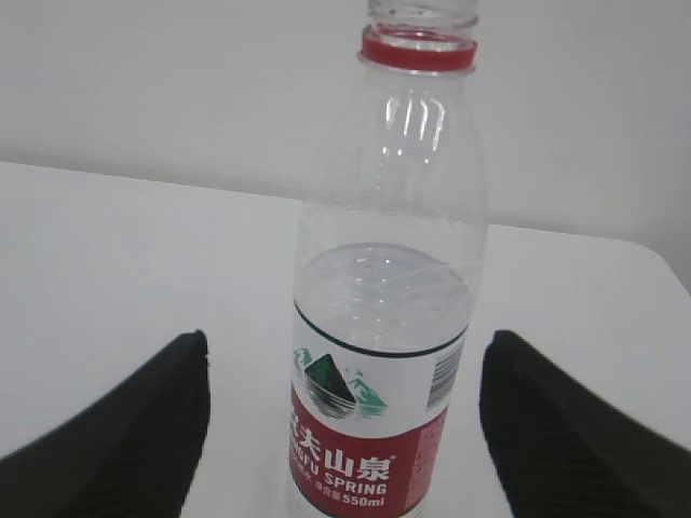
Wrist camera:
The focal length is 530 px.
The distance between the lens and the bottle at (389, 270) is 158 mm.
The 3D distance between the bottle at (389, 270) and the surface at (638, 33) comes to 374 mm.
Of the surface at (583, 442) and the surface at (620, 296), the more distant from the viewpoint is the surface at (620, 296).
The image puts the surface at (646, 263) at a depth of 463 mm.
